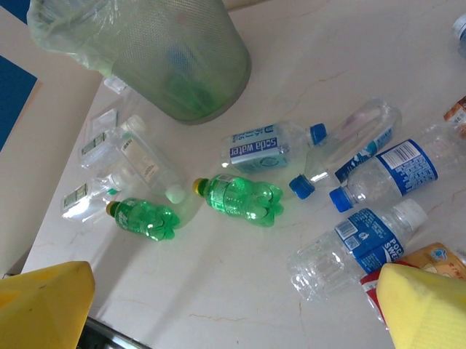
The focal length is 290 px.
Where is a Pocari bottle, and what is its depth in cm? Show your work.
Location: (432, 155)
Edges: (392, 147), (410, 191)
Size in the image = sqrt((410 - 392)^2 + (191 - 147)^2) = 48 px
Actual size: about 5.4 cm
Depth = focal length * actual size / size in the image = 290 * 5.4 / 48 = 32.6 cm
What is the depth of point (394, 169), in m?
0.319
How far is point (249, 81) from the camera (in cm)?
55.4
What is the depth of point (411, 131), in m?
0.378
